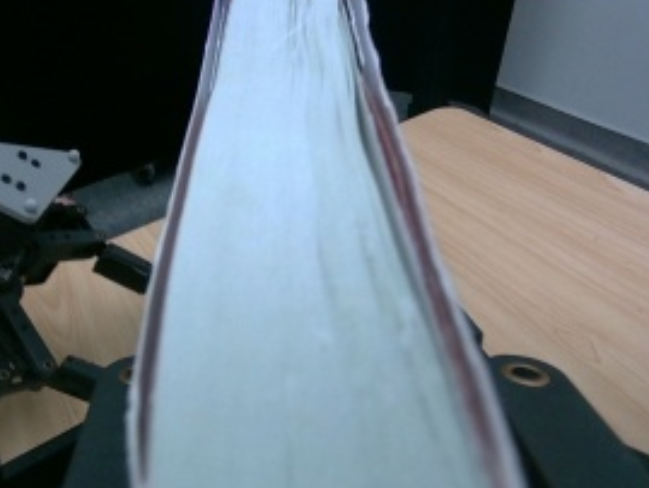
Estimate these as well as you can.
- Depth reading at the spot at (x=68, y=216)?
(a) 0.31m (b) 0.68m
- (a)
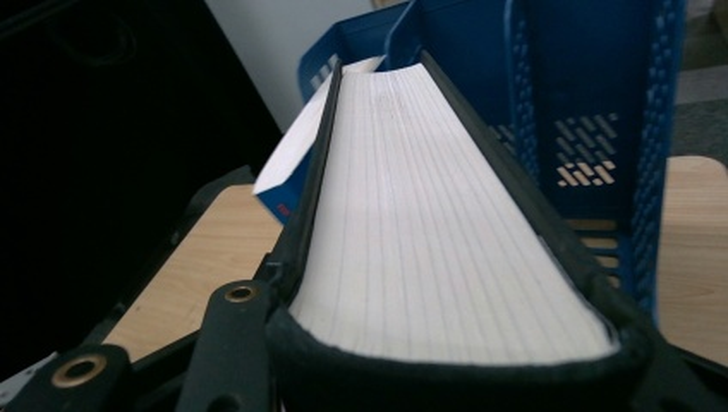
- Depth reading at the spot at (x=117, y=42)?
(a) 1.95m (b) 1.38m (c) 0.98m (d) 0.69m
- (b)
